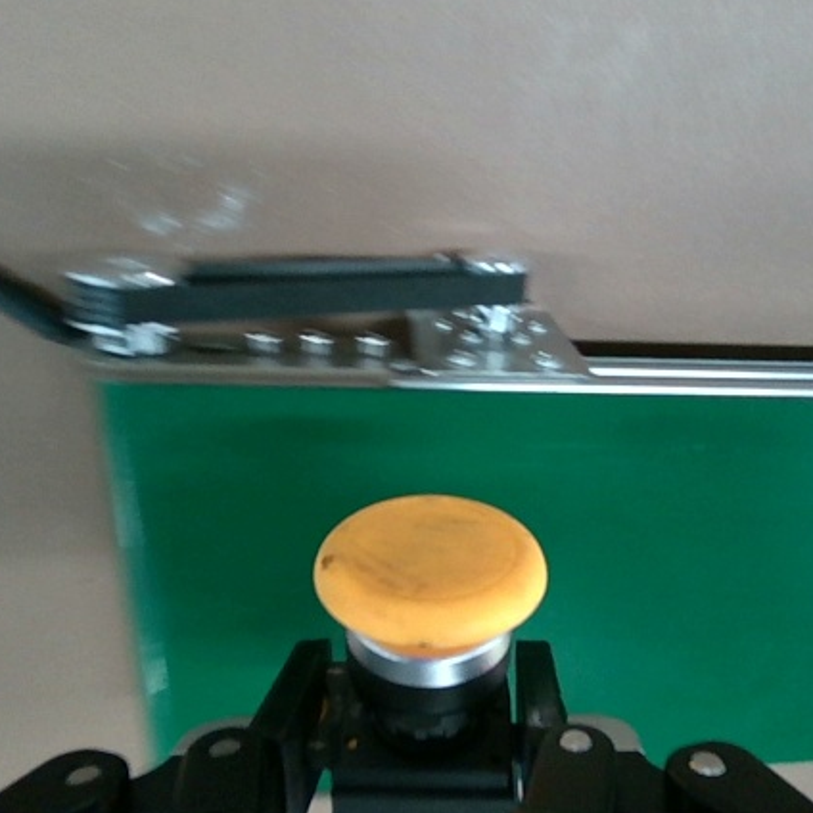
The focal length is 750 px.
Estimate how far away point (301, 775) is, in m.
0.134
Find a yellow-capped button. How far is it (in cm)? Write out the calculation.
Position in the image: (428, 576)
Opposite edges: (315, 576), (545, 576)
Span in the image = 545 - 315 = 230 px
Actual span ≈ 3.8 cm
Distance from the camera = focal length * actual span / span in the image = 750 * 3.8 / 230 = 12.4 cm
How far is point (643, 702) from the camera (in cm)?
25.1
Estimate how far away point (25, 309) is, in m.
0.241
